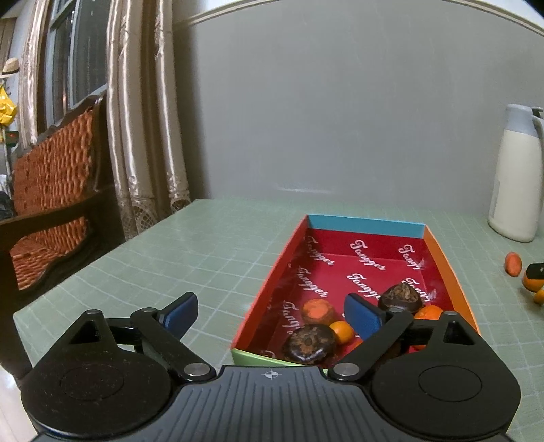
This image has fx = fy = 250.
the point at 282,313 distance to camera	0.241 m
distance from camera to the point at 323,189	0.580 m
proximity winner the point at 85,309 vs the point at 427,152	The point at 85,309
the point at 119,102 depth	0.512 m
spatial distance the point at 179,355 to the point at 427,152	0.571 m
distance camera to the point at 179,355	0.066 m
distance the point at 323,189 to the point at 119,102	0.574 m
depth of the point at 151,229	0.471 m
